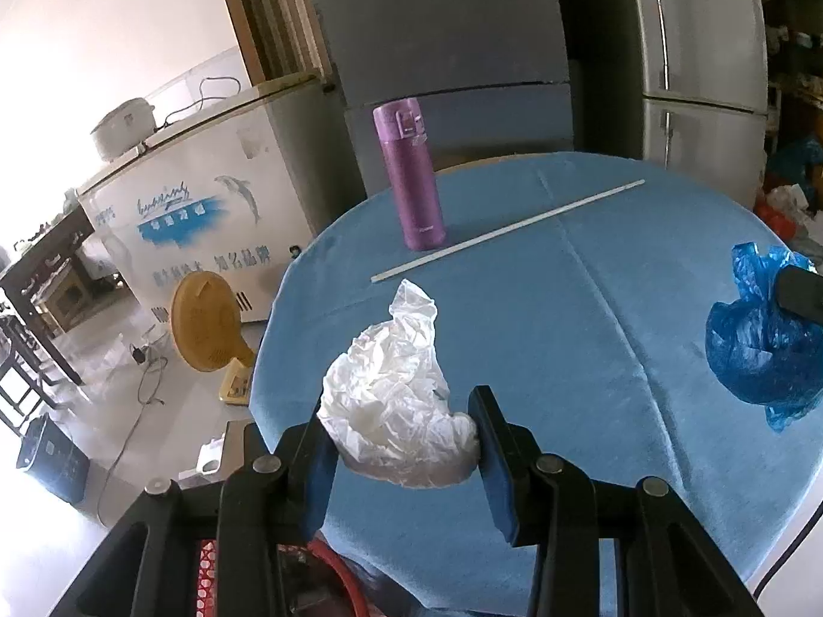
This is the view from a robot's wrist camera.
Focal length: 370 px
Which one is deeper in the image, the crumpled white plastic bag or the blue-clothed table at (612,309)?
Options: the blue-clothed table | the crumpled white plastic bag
the blue-clothed table
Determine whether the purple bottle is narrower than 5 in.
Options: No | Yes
Yes
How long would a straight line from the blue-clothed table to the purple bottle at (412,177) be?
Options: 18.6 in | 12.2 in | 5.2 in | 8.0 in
12.2 in
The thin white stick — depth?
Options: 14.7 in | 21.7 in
21.7 in
